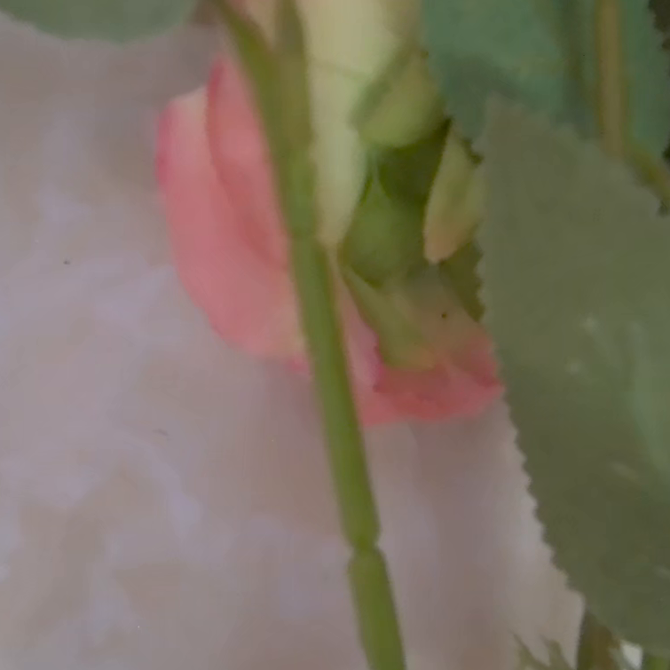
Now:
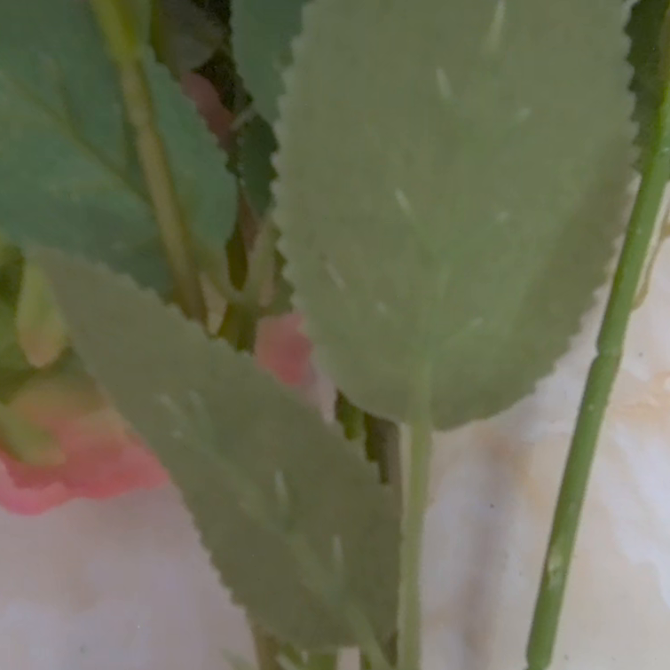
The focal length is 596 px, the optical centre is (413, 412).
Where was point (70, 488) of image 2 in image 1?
[416, 404]
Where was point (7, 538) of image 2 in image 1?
[269, 445]
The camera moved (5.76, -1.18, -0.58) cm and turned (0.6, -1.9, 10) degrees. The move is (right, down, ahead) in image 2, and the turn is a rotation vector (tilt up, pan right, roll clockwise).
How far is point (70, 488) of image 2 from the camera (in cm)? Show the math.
Same point in image 1: (416, 404)
Lens distortion: small
With the camera's turn undone = (416, 404) rotated by (-0.6, 1.9, -10) degrees = (435, 408)
Parallax in x = 435 - 70 = 365 px
Pixels from centre = 435 - 413 = 22 px
Depth = (focal length * move right - pixels from centre * move ahead) / parallax = (596 * 5.76 - 22 * (-0.58)) / 365 = (3432.96 - (-12.76)) / 365 = 3445.72 / 365 = 9.4 cm
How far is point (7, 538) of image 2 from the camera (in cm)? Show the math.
Same point in image 1: (269, 445)
Lens distortion: small, but non-square pixels can throw off triangulation
Depth ≈ 11.6 cm
